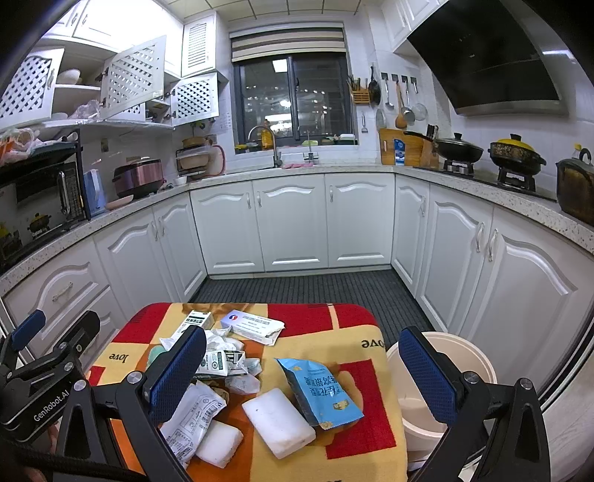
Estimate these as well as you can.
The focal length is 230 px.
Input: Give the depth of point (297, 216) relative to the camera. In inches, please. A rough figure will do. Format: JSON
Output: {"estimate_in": 57}
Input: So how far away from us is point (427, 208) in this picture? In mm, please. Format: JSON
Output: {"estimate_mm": 960}
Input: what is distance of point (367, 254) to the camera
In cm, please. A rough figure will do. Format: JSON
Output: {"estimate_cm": 157}
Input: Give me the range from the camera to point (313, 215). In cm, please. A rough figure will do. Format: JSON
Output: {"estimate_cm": 145}
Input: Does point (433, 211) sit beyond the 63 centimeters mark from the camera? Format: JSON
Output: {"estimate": true}
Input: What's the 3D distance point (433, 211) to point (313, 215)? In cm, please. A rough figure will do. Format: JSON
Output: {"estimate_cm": 76}
